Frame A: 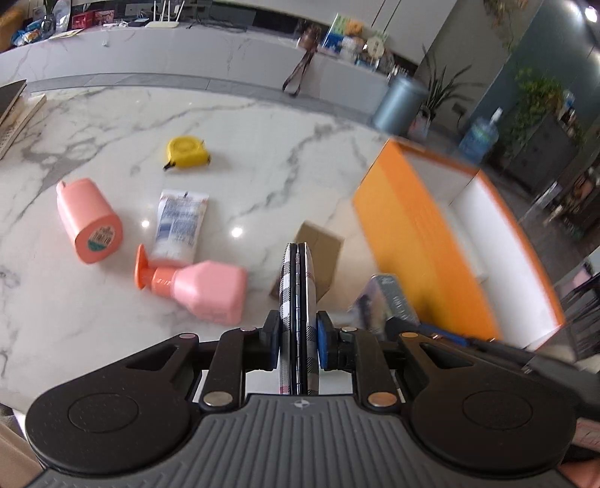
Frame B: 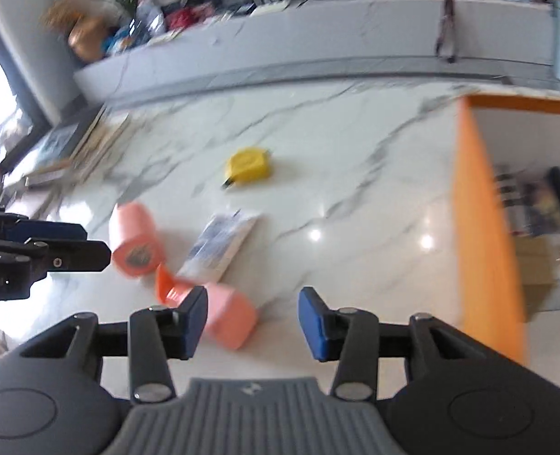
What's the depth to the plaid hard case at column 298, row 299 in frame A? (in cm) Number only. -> 13.7
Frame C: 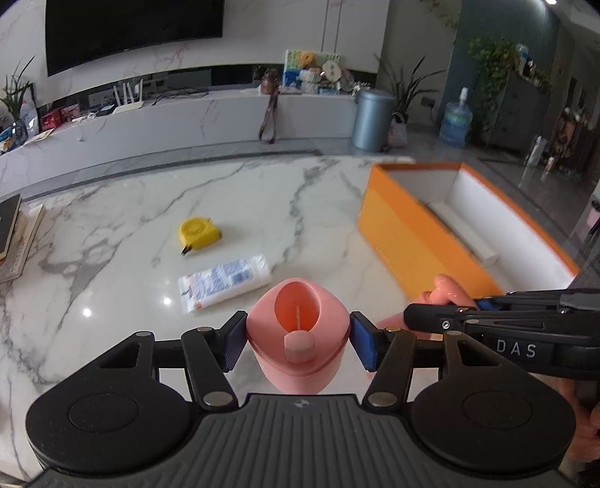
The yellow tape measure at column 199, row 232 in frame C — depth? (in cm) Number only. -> 38.4
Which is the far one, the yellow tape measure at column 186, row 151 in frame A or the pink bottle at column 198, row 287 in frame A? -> yellow tape measure
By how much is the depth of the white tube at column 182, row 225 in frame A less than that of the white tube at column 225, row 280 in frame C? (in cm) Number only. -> 6.1
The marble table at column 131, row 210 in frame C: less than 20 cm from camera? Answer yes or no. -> no
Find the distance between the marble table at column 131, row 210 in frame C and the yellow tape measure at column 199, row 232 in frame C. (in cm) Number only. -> 18.1
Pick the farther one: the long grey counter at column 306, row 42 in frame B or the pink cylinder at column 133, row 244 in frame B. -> long grey counter
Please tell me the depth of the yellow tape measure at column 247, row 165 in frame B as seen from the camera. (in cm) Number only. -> 42.3
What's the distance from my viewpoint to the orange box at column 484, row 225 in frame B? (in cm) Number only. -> 19.8
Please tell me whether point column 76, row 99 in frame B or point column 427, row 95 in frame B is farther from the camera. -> point column 76, row 99 in frame B
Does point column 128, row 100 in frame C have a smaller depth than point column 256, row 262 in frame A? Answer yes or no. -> no
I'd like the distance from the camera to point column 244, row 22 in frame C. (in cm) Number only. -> 133.2
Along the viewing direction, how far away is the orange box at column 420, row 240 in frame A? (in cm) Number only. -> 28.2
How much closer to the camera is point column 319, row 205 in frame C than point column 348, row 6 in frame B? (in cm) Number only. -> 89.7
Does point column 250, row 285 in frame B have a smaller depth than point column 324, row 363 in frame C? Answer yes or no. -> no
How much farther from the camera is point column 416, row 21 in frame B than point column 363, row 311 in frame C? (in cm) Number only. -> 100.7
